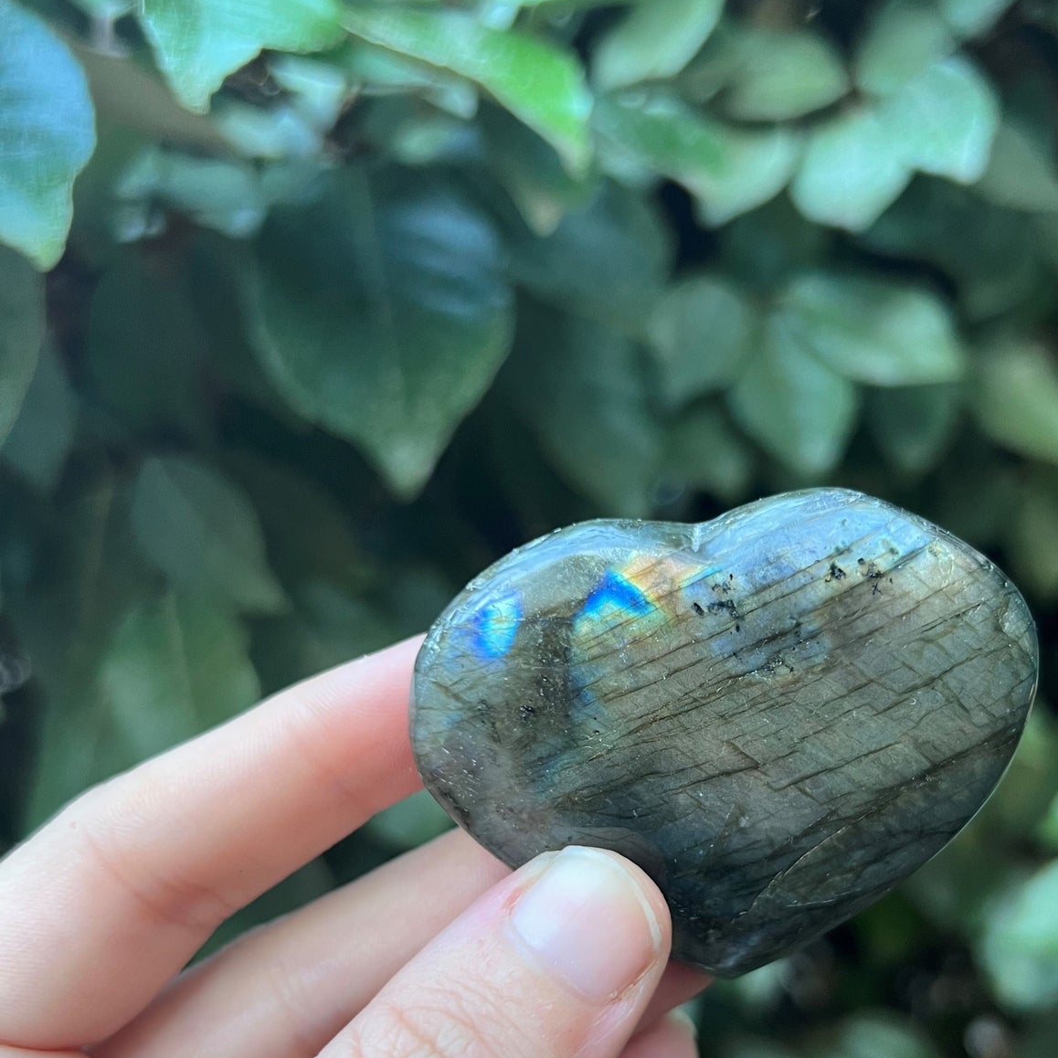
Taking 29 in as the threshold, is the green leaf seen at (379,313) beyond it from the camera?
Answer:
nope
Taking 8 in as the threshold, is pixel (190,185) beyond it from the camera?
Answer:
yep
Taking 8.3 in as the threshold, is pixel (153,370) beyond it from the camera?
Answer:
yep
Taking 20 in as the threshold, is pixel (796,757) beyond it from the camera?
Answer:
nope
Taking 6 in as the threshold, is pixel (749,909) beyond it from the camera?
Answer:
yep
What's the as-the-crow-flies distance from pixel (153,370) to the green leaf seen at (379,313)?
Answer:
5.4 cm
